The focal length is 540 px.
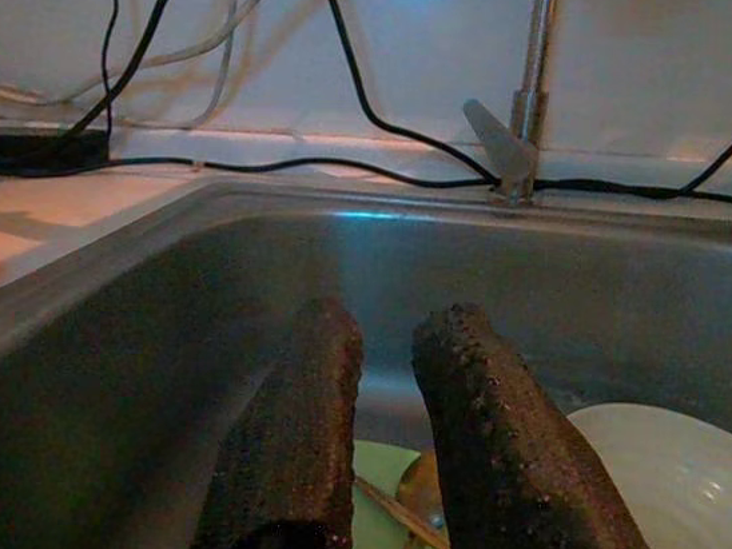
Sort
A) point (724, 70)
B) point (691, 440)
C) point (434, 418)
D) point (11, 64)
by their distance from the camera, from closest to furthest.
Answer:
1. point (434, 418)
2. point (691, 440)
3. point (724, 70)
4. point (11, 64)

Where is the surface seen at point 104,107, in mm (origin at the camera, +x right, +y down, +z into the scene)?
(-234, -150, 473)

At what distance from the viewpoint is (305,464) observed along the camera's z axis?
61mm

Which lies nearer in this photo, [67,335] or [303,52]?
[67,335]

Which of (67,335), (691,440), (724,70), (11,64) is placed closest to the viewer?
(67,335)

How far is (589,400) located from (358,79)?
31.7cm

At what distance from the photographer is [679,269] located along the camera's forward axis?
39.1 centimetres

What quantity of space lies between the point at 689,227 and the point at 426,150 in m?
0.22

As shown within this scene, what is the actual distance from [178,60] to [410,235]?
278 millimetres

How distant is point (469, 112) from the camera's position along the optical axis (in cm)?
40.1

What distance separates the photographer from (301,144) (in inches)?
19.90

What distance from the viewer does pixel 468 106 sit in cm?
40.0

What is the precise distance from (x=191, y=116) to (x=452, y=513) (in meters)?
0.52

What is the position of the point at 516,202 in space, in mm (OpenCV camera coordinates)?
(122, -59, 437)

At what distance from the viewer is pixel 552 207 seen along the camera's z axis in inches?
16.95

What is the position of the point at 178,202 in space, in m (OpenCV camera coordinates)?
(-0.148, -0.057, 0.416)

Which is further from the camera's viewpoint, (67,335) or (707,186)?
(707,186)

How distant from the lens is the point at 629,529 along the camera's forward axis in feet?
0.19

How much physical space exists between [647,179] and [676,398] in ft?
0.61

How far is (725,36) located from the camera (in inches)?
16.79

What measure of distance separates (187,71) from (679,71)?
43.0 centimetres

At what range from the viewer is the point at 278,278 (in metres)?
0.42

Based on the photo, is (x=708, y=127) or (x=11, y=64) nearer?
(x=708, y=127)
